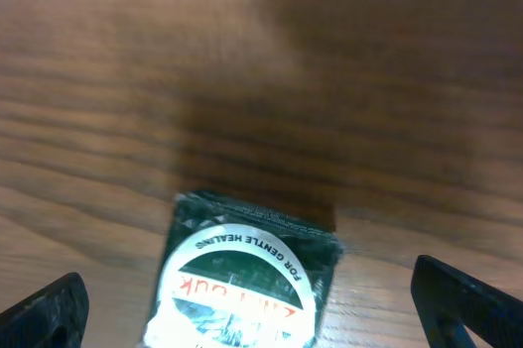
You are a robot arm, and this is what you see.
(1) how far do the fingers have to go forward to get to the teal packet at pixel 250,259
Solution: 0.020 metres
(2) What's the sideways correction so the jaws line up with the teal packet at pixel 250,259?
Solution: 0.004 metres right
